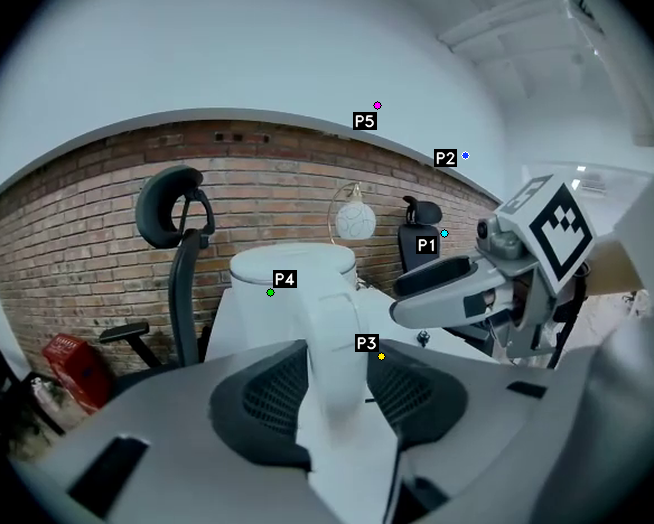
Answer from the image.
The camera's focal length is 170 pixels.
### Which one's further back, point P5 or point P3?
Point P5 lies farther out.

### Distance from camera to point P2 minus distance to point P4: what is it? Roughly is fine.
I'd say 81 cm.

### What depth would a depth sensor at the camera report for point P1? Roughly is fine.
Approximately 122 cm.

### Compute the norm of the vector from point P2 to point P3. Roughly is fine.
Somewhere around 161 cm.

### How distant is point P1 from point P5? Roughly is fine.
It comes to 108 cm.

